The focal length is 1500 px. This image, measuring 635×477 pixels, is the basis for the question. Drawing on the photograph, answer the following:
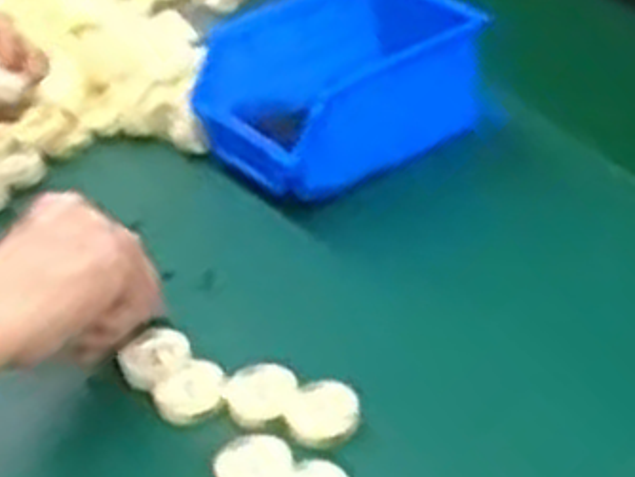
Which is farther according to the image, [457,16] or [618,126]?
[618,126]

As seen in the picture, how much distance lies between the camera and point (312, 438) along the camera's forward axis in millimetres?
663

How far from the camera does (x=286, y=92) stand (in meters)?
0.889

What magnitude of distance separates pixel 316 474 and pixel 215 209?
0.765 ft

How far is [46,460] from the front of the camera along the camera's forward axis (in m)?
0.686

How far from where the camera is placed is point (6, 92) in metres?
0.786

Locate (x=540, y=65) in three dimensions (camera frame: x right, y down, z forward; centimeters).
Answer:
(14.5, -11.3, 97.1)

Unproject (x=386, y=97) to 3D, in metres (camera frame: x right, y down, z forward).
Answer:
(0.038, -0.076, 0.810)

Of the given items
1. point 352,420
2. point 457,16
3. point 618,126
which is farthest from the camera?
point 618,126

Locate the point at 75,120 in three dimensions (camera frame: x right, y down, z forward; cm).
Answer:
(-14.4, -7.0, 89.8)

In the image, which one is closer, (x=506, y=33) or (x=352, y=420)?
(x=352, y=420)

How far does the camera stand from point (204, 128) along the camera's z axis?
0.863 m

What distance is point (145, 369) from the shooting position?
2.285ft

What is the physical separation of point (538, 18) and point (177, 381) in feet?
1.329

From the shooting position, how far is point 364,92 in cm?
80.0

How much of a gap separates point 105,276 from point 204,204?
176 mm

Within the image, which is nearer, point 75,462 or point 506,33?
point 75,462

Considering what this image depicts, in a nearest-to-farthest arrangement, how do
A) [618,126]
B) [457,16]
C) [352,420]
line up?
[352,420] < [457,16] < [618,126]

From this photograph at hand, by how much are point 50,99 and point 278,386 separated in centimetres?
29.6

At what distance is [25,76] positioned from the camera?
79.1 cm

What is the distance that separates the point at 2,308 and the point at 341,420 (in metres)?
0.154

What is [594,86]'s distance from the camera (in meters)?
0.954
